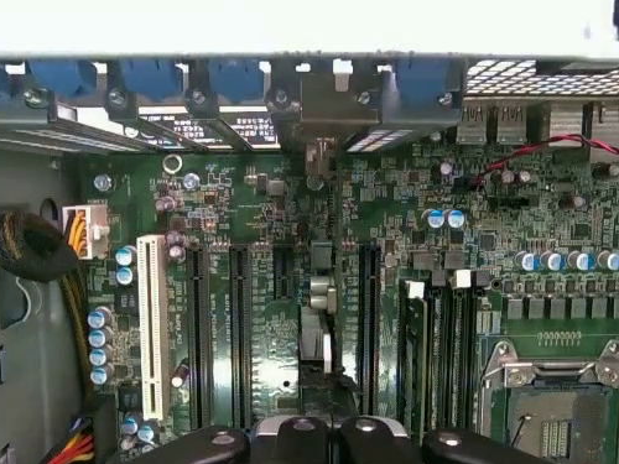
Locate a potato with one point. not found
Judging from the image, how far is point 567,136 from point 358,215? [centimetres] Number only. 9.4
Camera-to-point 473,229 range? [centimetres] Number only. 23.4
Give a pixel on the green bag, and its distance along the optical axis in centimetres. not in frame
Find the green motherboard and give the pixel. 279,243
